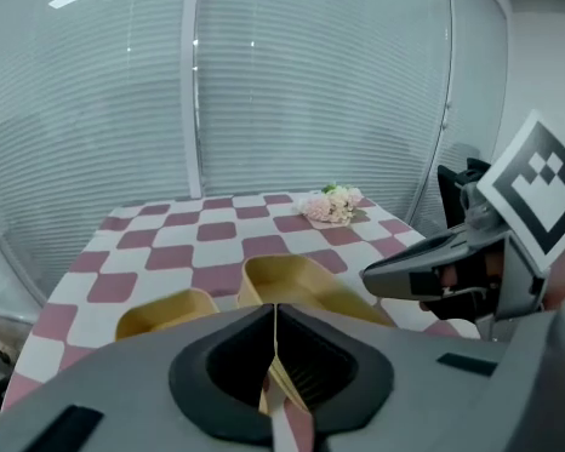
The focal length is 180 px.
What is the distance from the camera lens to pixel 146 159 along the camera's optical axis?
42.1cm

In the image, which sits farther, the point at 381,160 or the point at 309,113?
the point at 381,160

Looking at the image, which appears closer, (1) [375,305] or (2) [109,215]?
(1) [375,305]

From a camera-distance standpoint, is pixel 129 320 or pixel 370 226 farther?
pixel 370 226

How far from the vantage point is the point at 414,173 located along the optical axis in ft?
2.59

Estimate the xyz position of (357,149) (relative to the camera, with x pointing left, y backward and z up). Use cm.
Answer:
(-27.9, -62.1, 28.1)

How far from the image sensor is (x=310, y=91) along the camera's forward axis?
46.9 centimetres

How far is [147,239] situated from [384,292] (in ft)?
1.36

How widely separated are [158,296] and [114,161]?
0.44m

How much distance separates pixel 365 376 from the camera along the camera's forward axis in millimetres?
46

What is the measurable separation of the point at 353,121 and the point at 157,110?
0.61 metres

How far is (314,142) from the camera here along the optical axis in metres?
0.56

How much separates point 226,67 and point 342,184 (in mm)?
559

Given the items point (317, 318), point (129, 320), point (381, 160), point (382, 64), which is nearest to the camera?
point (317, 318)

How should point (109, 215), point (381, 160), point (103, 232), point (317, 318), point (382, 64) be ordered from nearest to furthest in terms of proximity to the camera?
1. point (317, 318)
2. point (103, 232)
3. point (109, 215)
4. point (382, 64)
5. point (381, 160)

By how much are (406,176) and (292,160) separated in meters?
0.61

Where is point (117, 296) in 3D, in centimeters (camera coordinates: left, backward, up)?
(24.7, -20.9, -11.1)

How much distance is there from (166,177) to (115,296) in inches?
14.66

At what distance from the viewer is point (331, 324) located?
0.08m

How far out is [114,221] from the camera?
36.7 centimetres

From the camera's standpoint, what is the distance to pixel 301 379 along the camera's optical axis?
85 mm

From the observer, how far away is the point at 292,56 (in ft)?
1.30

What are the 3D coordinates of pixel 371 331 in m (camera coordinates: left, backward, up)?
(-0.041, -0.073, -0.048)
